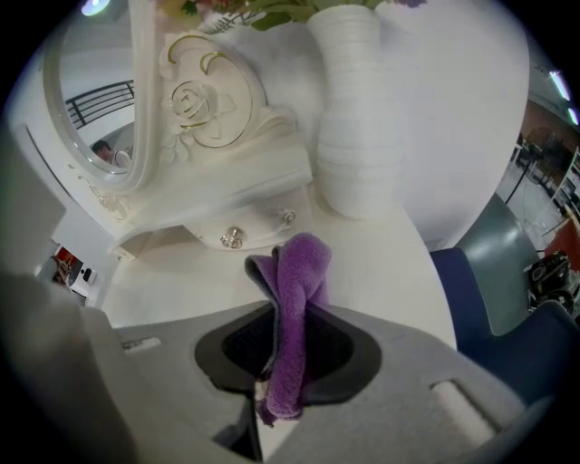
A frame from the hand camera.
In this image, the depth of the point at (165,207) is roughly 16 centimetres.
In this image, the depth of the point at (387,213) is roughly 16 centimetres.
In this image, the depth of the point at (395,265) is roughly 12 centimetres.
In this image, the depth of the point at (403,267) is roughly 11 centimetres.
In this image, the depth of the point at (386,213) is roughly 16 centimetres.
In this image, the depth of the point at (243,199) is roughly 10 centimetres.
